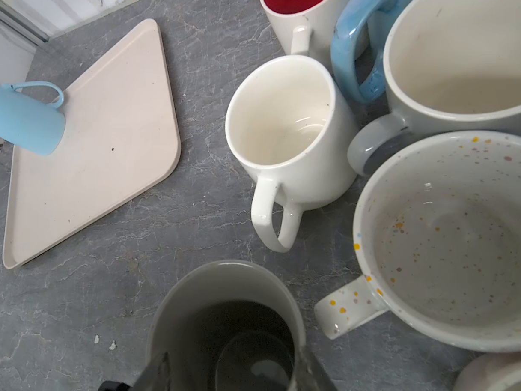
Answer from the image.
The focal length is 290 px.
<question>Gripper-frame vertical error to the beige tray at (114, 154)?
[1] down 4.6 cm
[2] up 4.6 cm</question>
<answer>1</answer>
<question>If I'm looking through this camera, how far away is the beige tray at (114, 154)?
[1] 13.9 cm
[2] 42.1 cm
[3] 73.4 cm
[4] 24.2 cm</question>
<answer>2</answer>
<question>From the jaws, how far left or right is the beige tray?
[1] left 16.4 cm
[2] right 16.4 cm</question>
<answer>1</answer>
